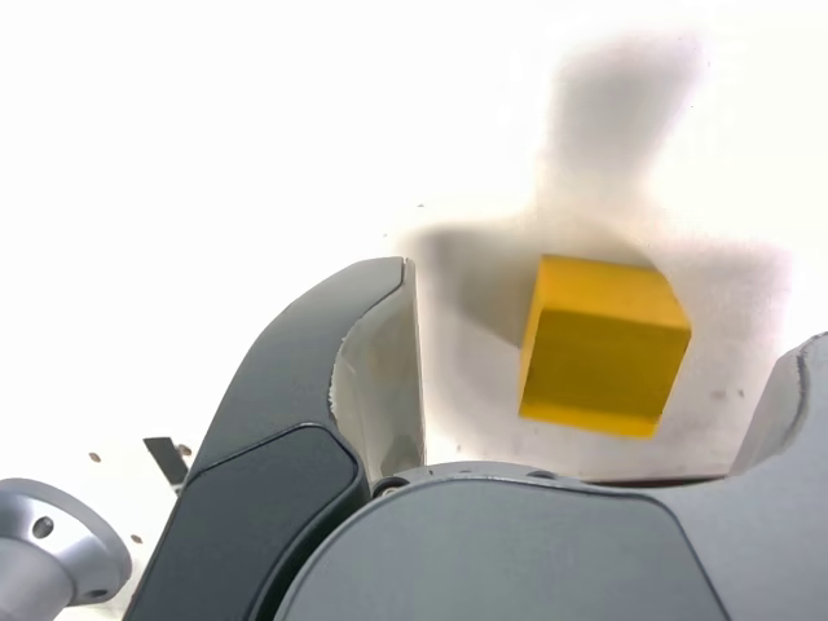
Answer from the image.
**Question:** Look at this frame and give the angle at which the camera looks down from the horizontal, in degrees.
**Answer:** 60

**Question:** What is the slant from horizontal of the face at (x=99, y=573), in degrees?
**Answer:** 35

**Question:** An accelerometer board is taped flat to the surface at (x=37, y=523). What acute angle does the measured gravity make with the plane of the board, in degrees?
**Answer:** 54

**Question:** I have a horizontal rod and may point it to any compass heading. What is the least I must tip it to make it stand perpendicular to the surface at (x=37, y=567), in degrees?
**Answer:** 9

